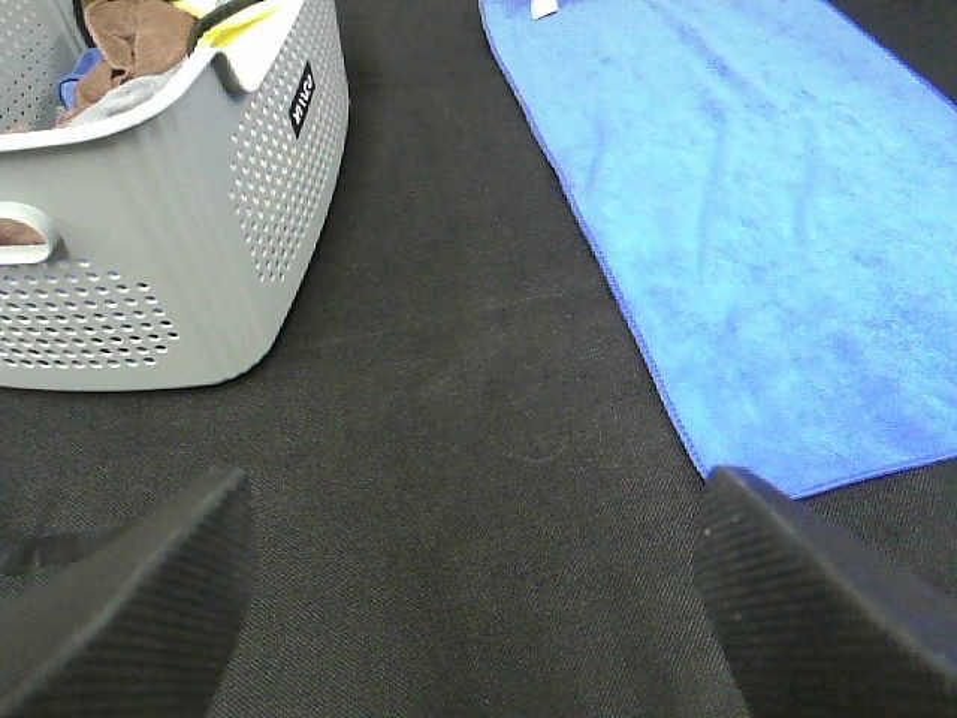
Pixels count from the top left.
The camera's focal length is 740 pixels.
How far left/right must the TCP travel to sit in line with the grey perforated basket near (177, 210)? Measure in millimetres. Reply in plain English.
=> For the grey perforated basket near (177, 210): 136 millimetres to the left.
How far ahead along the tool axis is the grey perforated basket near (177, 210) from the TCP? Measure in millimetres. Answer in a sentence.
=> I'd say 245 millimetres.
